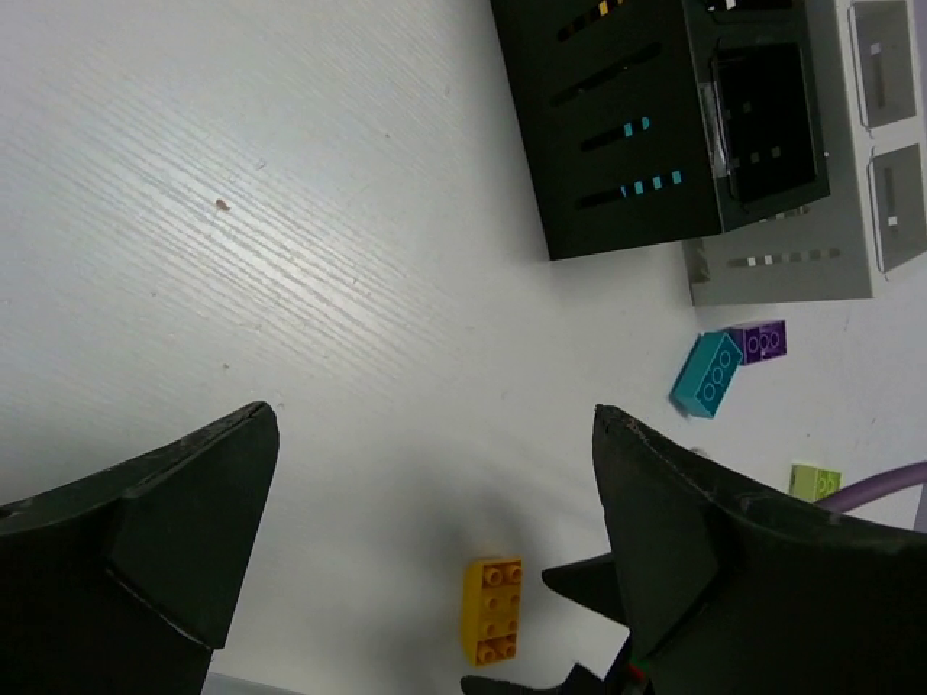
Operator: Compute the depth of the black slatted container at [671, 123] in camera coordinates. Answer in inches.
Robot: 11.0 in
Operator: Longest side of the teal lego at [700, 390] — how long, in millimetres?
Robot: 70 mm
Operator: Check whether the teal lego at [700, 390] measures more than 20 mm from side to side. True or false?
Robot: true
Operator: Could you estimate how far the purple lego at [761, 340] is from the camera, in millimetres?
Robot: 488 mm
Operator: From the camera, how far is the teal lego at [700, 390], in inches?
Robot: 17.5 in
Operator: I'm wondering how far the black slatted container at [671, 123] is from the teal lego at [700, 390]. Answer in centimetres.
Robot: 23.5 cm
